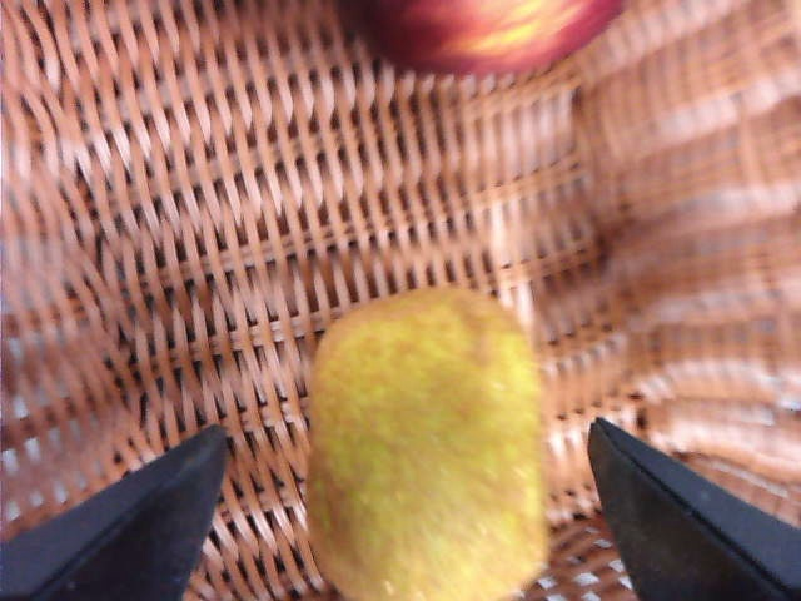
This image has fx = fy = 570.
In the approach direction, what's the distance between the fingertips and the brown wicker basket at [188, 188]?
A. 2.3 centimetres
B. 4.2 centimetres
B. 4.2 centimetres

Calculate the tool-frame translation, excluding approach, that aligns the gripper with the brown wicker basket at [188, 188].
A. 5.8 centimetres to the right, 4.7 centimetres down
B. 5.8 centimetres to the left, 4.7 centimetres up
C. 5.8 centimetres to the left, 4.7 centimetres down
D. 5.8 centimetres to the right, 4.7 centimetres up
B. 5.8 centimetres to the left, 4.7 centimetres up

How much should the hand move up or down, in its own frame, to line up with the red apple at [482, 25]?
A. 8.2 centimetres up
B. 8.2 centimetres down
A. 8.2 centimetres up

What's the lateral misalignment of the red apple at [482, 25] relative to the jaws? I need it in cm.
1.3 centimetres to the right

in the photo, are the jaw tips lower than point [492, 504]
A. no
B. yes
A. no

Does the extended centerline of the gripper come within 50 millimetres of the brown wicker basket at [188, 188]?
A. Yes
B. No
B. No

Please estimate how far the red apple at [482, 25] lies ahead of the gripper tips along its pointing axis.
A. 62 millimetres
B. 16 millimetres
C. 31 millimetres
B. 16 millimetres

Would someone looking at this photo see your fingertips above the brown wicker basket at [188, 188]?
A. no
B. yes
A. no

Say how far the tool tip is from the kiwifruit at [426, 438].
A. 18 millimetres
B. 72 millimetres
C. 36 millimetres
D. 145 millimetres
A. 18 millimetres

